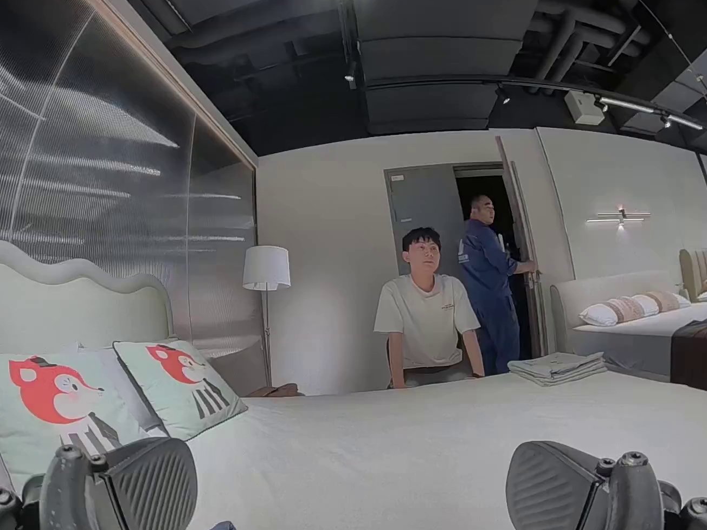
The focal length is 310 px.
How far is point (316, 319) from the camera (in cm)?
285.2
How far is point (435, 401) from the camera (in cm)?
99.7
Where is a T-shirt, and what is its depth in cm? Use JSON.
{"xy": [429, 318], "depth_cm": 146.1}
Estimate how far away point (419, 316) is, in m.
1.463
